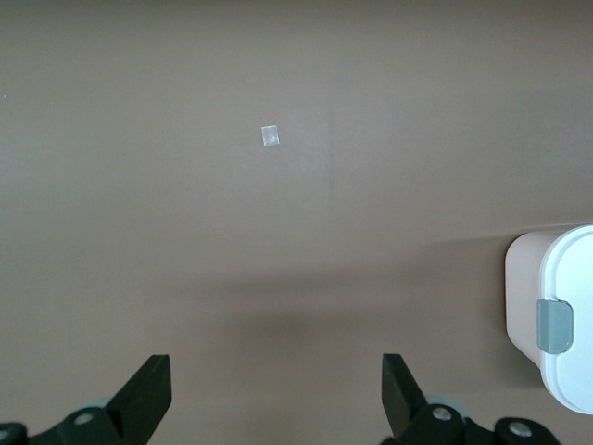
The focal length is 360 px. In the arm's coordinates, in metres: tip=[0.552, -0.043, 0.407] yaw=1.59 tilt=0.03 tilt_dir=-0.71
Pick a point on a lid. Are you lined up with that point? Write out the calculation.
Lid: pixel (565, 306)
Spot straight below the gripper: (298, 237)
Error right in the picture ≈ 0.324 m
Error up in the picture ≈ -0.068 m
Picture right, in the arm's axes = (cos(yaw), sin(yaw)) = (cos(1.59), sin(1.59)) = (-0.019, 1.000)
Picture up, in the arm's axes = (-sin(yaw), cos(yaw)) = (-1.000, -0.019)
Move = error right × picture right + error up × picture up = 0.324 × (-0.019, 1.000) + (-0.068) × (-1.000, -0.019) = (0.062, 0.325) m
Goal = tip + move = (0.552, -0.043) + (0.062, 0.325) = (0.614, 0.282) m
Distance to move = √(0.062² + 0.325²) = 0.331 m
Lined up (within 0.02 m)? 0.331 ≥ 0.02, so no
